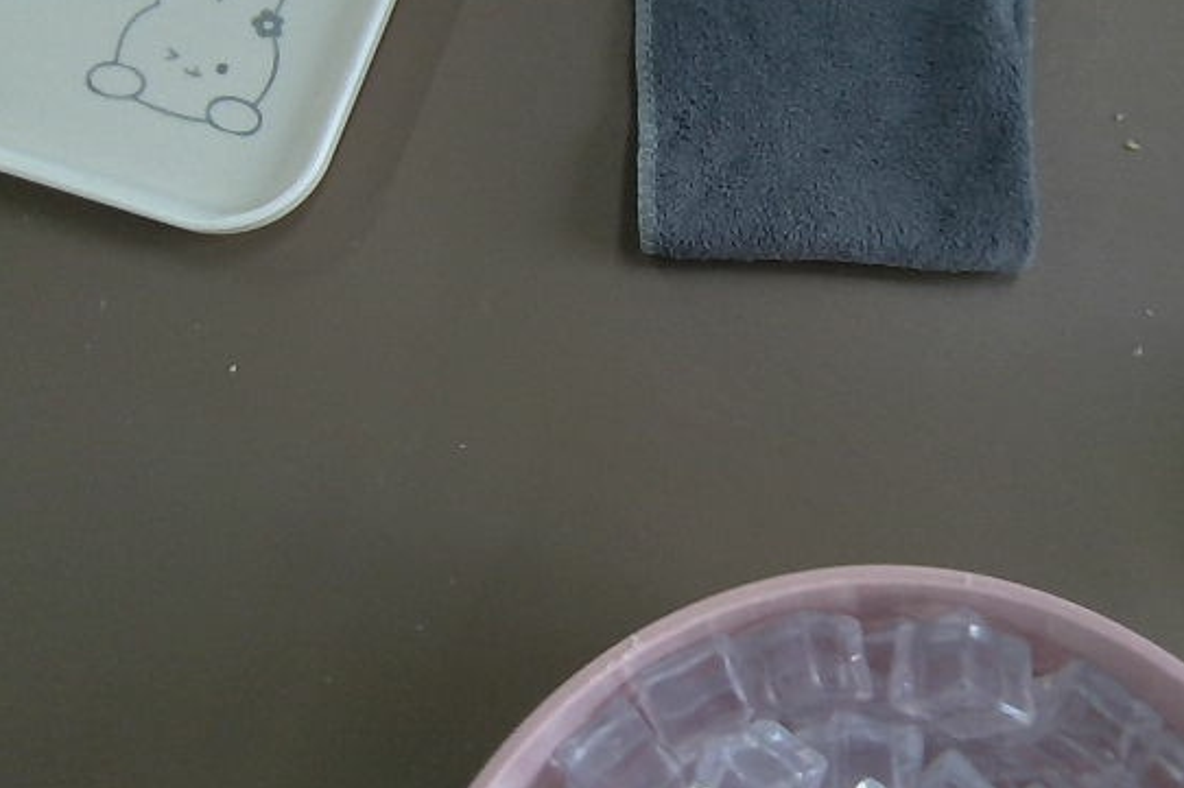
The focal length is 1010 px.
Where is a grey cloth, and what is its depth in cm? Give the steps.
Pixel: (833, 64)
Edge pixels: (639, 94), (1027, 89)
Apparent size = sqrt((1027 - 639)^2 + (94 - 89)^2) = 388 px
Physical size: about 12.1 cm
Depth = focal length * physical size / apparent size = 1010 * 12.1 / 388 = 31.5 cm
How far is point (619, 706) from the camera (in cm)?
22.9
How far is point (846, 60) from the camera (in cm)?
32.3
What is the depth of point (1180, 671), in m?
0.20
